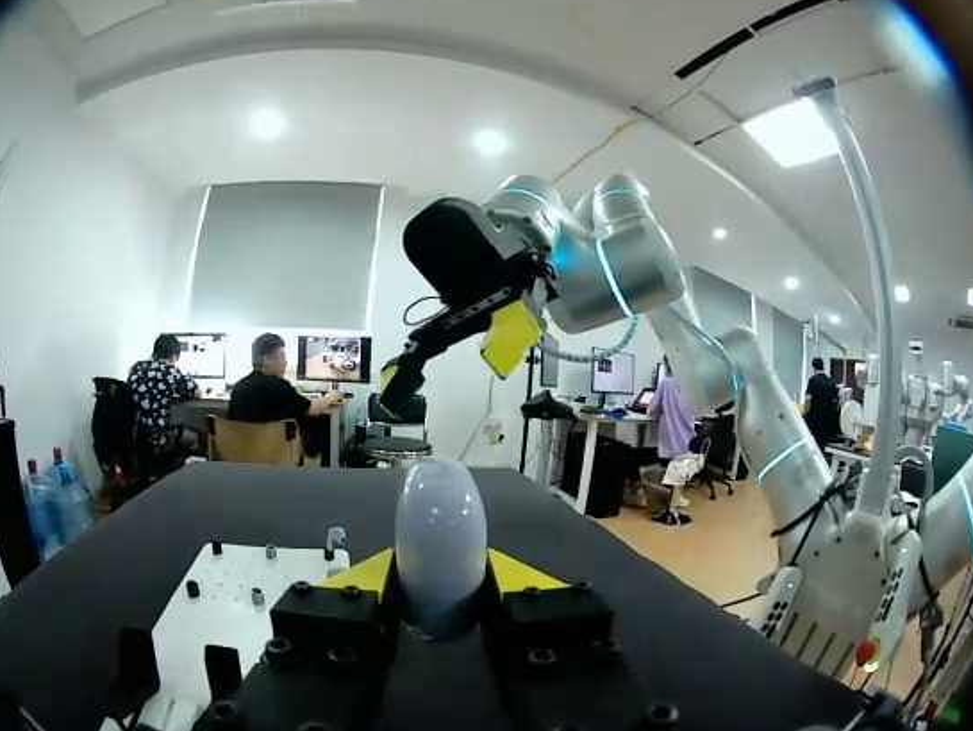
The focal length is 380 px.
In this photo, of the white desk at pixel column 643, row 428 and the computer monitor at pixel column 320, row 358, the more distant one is the white desk.
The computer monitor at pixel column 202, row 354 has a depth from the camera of ninety-four inches.
